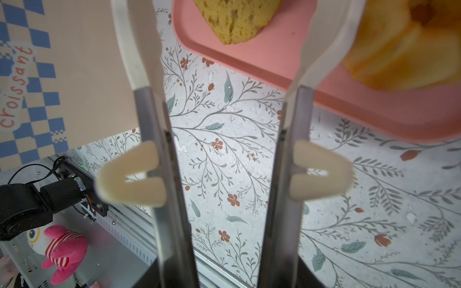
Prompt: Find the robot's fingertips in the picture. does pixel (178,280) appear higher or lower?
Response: Lower.

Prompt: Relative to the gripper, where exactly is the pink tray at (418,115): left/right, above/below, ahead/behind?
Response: Right by 143 mm / up by 49 mm / forward by 52 mm.

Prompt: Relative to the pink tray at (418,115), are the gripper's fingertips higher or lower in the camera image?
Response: Lower.

